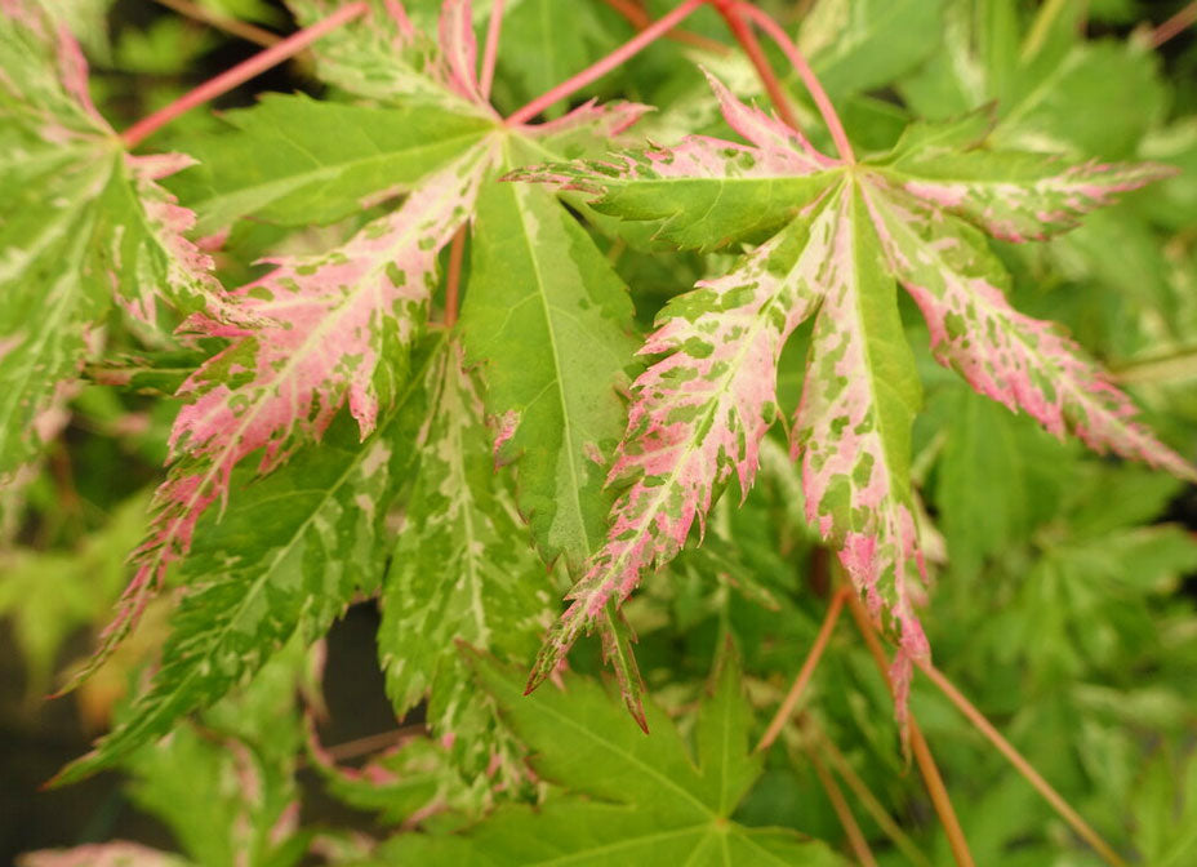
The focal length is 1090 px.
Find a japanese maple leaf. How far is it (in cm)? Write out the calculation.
Location: (850, 342)
Edges: (530, 683), (1160, 167)
Span in pixels = sqrt((1160 - 530)^2 + (683 - 167)^2) = 814 px
True span ≈ 7.0 cm
Depth = focal length * true span / span in pixels = 1090 * 7.0 / 814 = 9.4 cm
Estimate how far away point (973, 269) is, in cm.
9.8
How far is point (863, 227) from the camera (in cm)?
9.9
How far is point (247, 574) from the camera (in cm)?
9.3
